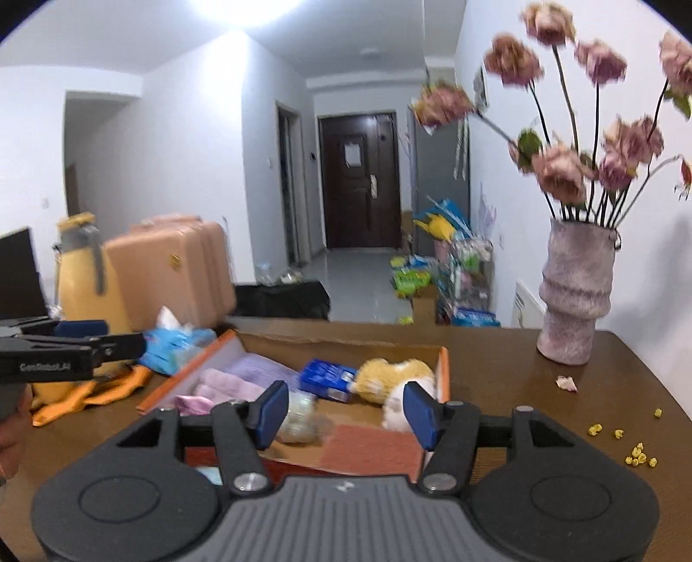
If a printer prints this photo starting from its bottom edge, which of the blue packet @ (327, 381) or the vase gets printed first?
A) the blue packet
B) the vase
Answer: A
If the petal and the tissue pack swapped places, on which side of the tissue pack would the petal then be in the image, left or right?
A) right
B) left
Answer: B
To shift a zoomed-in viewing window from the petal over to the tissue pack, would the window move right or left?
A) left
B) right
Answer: A
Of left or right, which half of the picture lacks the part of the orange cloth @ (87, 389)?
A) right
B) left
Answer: A
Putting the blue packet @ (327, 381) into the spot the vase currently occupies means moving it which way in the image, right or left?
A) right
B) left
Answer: A
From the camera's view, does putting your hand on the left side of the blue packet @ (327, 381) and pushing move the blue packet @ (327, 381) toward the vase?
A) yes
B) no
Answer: A
